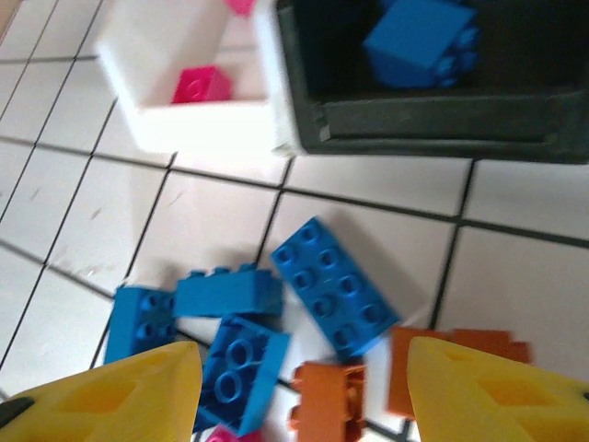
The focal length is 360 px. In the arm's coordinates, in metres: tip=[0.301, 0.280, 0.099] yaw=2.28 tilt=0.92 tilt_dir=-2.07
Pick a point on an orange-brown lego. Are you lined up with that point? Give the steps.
Orange-brown lego: pixel (328, 395)
Going straight down, the gripper lands at: (383, 362)
Offset right in the image ≈ -0.016 m
Offset up in the image ≈ -0.013 m
Image right, in the arm's axes = (cos(yaw), sin(yaw)) = (cos(2.28), sin(2.28)) = (-0.651, 0.759)
Image up, in the arm's axes = (-sin(yaw), cos(yaw)) = (-0.759, -0.651)
Move = offset right × image right + offset up × image up = -0.016 × (-0.651, 0.759) + (-0.013) × (-0.759, -0.651) = (0.020, -0.004) m
Target = tip + move = (0.301, 0.280) + (0.020, -0.004) = (0.321, 0.276) m
Length of the move = √(0.020² + (-0.004)²) = 0.02040 m
Lined up (within 0.02 m)? 0.02040 ≥ 0.02, so no
